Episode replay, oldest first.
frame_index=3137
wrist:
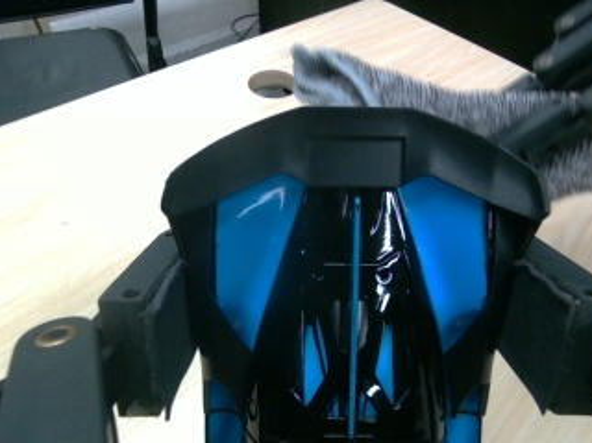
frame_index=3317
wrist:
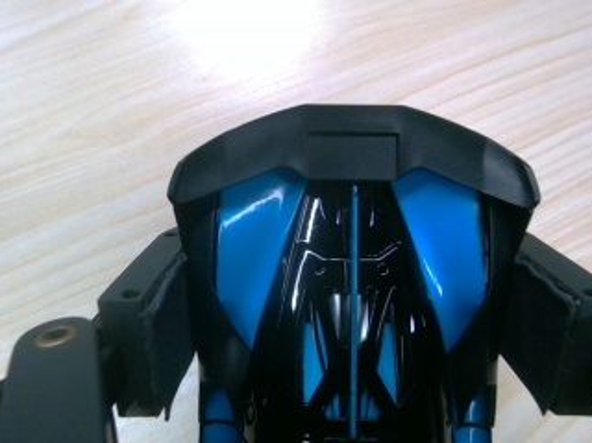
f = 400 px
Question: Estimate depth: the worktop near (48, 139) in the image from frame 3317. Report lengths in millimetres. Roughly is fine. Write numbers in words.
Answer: one hundred eighty-two millimetres

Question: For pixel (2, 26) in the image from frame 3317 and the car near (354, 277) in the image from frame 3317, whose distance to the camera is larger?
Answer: pixel (2, 26) in the image from frame 3317

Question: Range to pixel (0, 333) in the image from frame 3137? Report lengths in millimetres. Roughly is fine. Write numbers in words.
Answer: two hundred twenty-seven millimetres

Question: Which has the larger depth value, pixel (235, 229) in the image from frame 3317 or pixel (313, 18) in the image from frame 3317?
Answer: pixel (313, 18) in the image from frame 3317

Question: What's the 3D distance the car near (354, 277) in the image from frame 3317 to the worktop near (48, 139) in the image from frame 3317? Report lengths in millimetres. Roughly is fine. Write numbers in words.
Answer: one hundred seventy millimetres

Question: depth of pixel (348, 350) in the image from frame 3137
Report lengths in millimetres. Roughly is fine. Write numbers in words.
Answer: seventy-two millimetres

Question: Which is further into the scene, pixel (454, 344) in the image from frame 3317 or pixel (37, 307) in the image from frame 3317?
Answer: pixel (37, 307) in the image from frame 3317

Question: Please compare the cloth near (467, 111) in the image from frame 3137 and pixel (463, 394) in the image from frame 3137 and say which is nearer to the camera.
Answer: pixel (463, 394) in the image from frame 3137

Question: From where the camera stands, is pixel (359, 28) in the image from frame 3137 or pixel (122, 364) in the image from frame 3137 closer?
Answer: pixel (122, 364) in the image from frame 3137

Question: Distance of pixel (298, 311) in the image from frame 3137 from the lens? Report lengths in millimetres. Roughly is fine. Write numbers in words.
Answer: seventy-three millimetres

